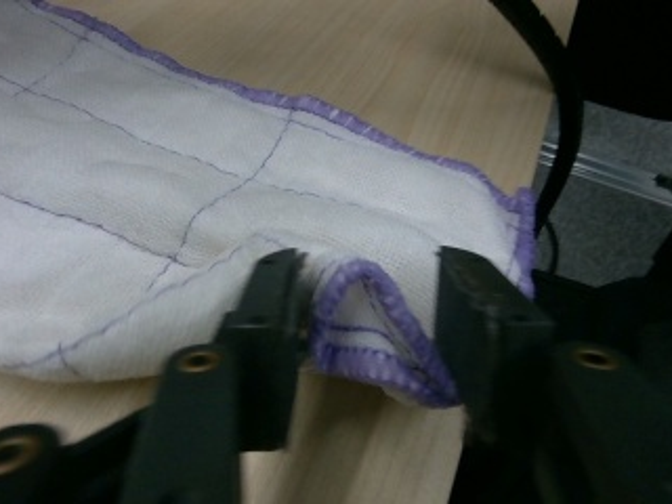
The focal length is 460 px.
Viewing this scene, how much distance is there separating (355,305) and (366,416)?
36 millimetres

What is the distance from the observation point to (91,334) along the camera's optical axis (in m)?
0.10

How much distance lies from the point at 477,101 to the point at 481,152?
0.109 feet

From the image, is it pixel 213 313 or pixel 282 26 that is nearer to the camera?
pixel 213 313

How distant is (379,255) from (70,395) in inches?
2.90

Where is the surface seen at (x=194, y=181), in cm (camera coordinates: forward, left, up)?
(13.6, 4.2, 2.1)

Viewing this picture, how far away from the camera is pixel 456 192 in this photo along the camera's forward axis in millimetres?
139

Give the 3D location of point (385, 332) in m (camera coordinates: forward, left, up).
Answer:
(0.097, -0.010, -0.017)

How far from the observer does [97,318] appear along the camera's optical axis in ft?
0.33

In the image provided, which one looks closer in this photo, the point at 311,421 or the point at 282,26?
the point at 311,421

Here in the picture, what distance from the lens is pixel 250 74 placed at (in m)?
0.20

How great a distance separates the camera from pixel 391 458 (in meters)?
0.11

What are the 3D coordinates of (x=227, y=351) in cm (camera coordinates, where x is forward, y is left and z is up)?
(6.6, 1.6, -1.5)

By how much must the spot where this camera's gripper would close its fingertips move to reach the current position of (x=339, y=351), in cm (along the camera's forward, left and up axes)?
(-1.8, 0.8, -1.3)

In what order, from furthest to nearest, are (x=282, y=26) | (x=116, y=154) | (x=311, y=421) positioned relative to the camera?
1. (x=282, y=26)
2. (x=116, y=154)
3. (x=311, y=421)

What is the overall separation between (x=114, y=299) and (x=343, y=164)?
81 mm

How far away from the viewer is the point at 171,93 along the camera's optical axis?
0.559 ft

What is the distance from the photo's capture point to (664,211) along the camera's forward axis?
0.81 meters

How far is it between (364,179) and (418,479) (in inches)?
3.41

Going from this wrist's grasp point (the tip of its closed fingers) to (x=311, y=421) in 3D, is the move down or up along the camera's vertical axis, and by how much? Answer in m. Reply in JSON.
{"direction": "down", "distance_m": 0.036}

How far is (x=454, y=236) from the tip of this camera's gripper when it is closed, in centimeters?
2.9

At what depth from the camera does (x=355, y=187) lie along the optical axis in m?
0.14

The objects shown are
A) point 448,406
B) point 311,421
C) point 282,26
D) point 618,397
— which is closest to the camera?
point 618,397

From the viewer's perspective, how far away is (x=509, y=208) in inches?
5.52

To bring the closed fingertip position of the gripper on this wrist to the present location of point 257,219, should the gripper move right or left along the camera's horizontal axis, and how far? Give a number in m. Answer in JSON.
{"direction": "left", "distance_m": 0.030}

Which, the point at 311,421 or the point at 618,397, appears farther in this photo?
the point at 311,421
